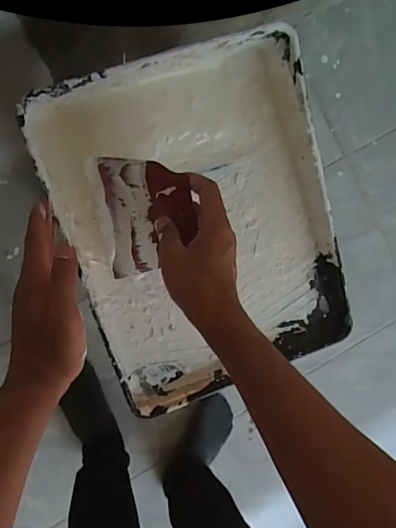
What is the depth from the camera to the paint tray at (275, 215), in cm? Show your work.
Opposite edges: (126, 63), (222, 388)
Physical size across the line of sight ≈ 35.7 cm
Size in pixels = √((222 - 126)² + (388 - 63)²) = 339 px
Focal length ≈ 440 px
Distance = focal length · physical size / size in pixels = 440 · 35.7 / 339 = 46.3 cm
